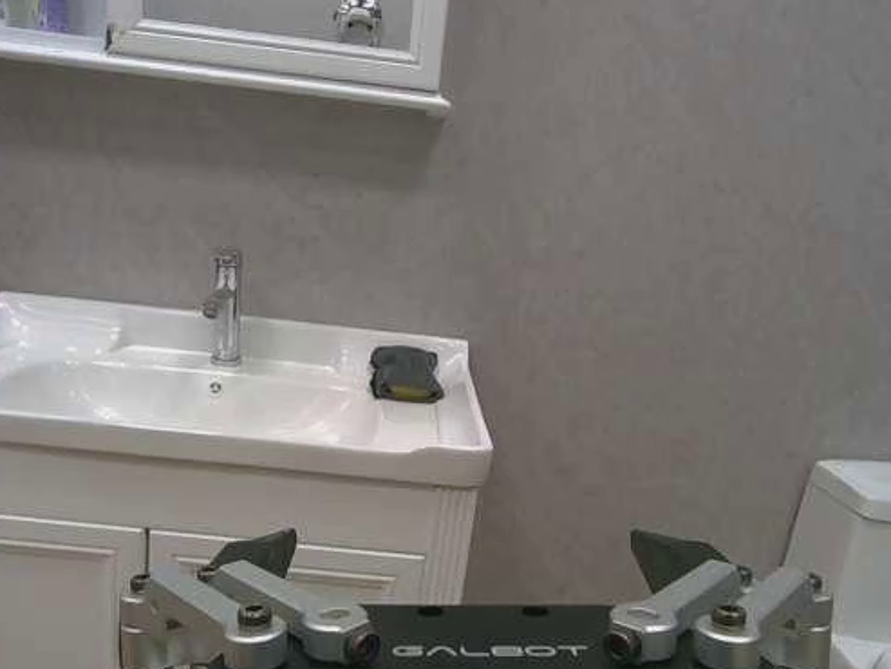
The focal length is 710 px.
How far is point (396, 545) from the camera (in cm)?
78.4
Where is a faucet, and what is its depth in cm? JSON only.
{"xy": [219, 308], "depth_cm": 108.7}
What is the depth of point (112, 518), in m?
0.772
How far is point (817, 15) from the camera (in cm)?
106.7
